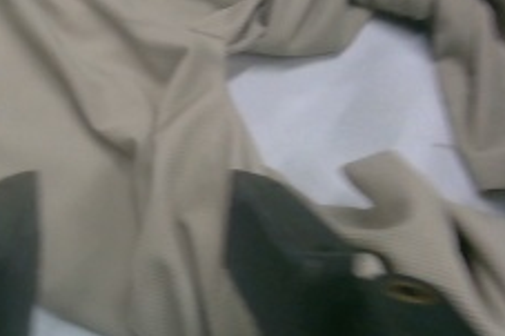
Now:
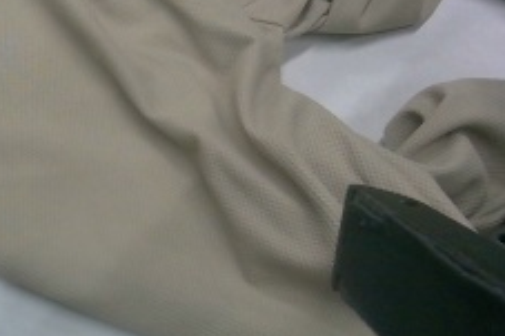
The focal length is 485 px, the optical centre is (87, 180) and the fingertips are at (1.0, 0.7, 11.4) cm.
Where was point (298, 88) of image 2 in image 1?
[232, 103]
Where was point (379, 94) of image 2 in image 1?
[306, 113]
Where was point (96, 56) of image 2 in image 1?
[52, 69]
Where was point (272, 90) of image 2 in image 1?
[207, 103]
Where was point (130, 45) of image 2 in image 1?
[84, 60]
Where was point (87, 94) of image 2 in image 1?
[42, 103]
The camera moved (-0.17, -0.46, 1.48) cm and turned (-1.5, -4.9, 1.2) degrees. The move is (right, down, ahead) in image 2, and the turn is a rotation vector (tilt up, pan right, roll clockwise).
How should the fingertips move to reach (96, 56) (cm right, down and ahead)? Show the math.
Match in image 1: (52, 69)
Lens distortion: small
With the camera's turn undone = (52, 69) rotated by (1.5, 4.9, -1.2) degrees = (91, 56)
Disparity in x = 91 - 96 = -5 px, too small to triangulate
Depth by eye ~ 18.6 cm
Right of the camera = (x - centre x) * depth / focal length = (96 - 87) * 18.6 / 485 = 0.3 cm
Down from the camera = (y - centre y) * depth / focal length = (56 - 180) * 18.6 / 485 = -4.8 cm
Offset = (right, down, depth) - fingertips = (0.3, -4.8, 18.6) - (1.0, 0.7, 11.4) = (-0.7, -5.5, 7.2) cm
Is that point where the fingertips would close? no
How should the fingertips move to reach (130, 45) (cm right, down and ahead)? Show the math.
Match in image 1: (84, 60)
Lens distortion: small
With the camera's turn undone = (84, 60) rotated by (1.5, 4.9, -1.2) degrees = (123, 46)
Disparity in x = 123 - 130 = -7 px, too small to triangulate
Depth by eye ~ 19.1 cm
Right of the camera = (x - centre x) * depth / focal length = (130 - 87) * 19.1 / 485 = 1.7 cm
Down from the camera = (y - centre y) * depth / focal length = (45 - 180) * 19.1 / 485 = -5.3 cm
Offset = (right, down, depth) - fingertips = (1.7, -5.3, 19.1) - (1.0, 0.7, 11.4) = (0.7, -6.0, 7.7) cm
Is that point where the fingertips would close? no
